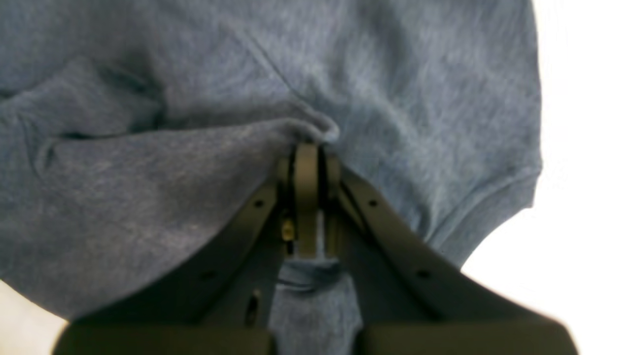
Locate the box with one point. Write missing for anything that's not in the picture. missing
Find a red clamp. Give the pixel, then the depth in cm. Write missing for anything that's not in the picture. missing
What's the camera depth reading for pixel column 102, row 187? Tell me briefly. 12 cm from the camera.
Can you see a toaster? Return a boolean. false
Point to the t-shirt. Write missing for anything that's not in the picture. column 147, row 172
